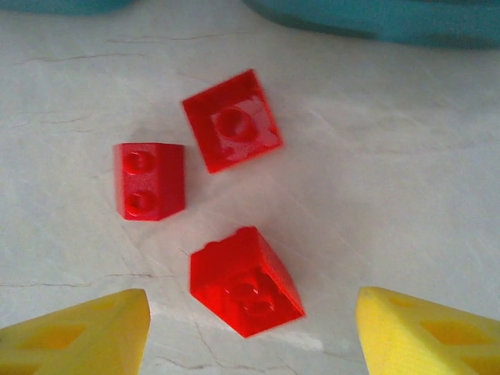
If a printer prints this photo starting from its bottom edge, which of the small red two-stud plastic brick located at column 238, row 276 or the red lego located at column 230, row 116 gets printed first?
the small red two-stud plastic brick
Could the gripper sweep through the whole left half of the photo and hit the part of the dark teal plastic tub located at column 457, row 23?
no
